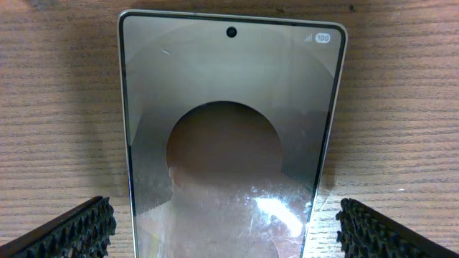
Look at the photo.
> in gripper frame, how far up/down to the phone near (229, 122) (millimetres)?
36 millimetres up.
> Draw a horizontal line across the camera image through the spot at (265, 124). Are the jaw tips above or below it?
Below.
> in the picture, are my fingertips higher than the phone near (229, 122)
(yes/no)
No.
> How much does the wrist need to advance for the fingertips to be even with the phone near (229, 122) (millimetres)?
10 millimetres.
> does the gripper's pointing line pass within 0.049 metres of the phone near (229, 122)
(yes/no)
Yes.
